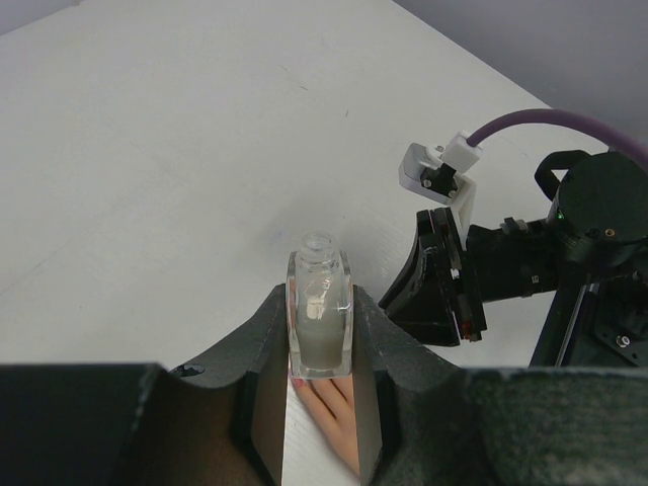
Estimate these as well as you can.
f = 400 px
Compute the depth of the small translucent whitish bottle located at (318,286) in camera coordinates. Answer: It's about 12.4 centimeters away.
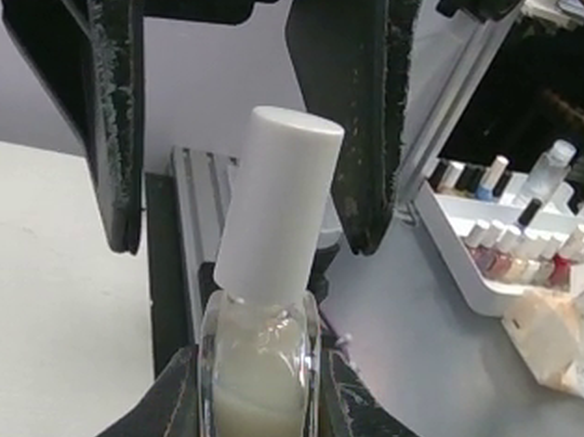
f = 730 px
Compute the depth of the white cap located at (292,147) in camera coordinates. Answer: It's about 11.3 centimeters away.
